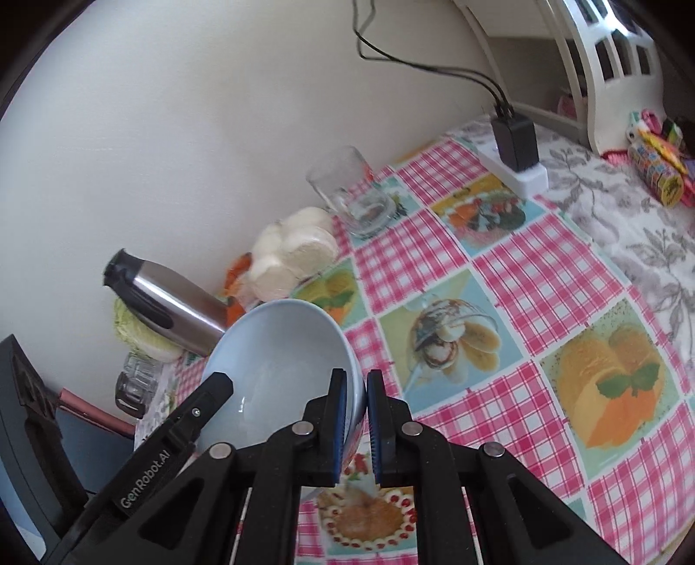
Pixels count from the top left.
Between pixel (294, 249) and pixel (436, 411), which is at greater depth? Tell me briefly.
Of pixel (294, 249) and pixel (436, 411), the more remote from the camera is pixel (294, 249).

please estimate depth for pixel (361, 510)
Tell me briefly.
In camera coordinates, pixel (361, 510) has a depth of 7.7 inches.

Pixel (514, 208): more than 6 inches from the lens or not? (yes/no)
Yes

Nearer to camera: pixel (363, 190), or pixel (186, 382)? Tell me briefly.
Checking pixel (363, 190) against pixel (186, 382), the one with less depth is pixel (363, 190).

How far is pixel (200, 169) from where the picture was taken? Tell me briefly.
Relative to the camera, pixel (200, 169) sits at a depth of 16.5 inches.

